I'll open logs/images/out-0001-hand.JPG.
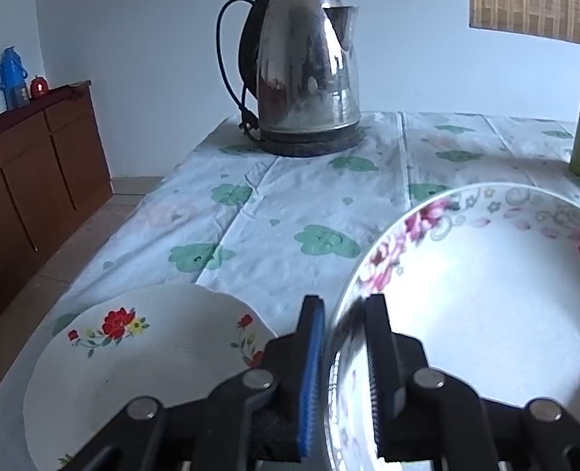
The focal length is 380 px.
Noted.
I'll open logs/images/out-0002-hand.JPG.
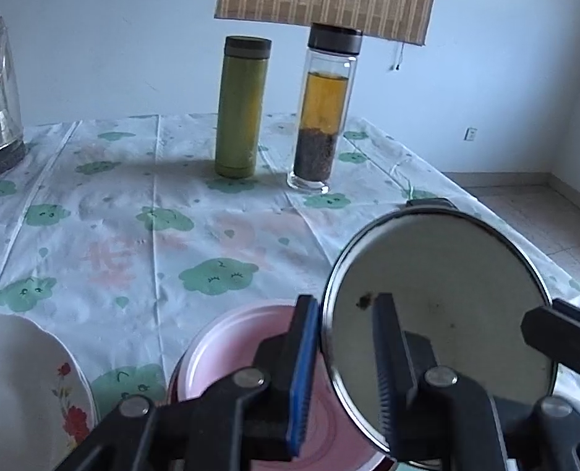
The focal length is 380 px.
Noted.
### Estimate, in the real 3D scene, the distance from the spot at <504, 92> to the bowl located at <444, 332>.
105.4 in

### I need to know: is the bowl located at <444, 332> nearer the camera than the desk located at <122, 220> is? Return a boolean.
true

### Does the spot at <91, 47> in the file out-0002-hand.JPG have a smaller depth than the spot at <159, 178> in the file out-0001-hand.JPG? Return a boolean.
true

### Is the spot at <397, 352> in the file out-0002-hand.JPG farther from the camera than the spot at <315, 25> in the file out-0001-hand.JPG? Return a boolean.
false

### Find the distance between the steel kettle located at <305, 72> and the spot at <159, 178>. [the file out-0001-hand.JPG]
75.8 in

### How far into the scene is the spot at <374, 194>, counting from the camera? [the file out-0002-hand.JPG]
20.2 in

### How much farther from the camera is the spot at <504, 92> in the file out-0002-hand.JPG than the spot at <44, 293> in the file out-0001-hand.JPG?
25.5 in

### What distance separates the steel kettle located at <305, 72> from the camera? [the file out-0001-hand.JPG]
19.2 in

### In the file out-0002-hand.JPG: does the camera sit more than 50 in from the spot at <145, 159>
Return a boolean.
false

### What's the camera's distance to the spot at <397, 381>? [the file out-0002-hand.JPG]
3.1 in

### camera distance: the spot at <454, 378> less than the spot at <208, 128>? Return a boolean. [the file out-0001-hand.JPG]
true

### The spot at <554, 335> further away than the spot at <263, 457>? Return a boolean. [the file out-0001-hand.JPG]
true

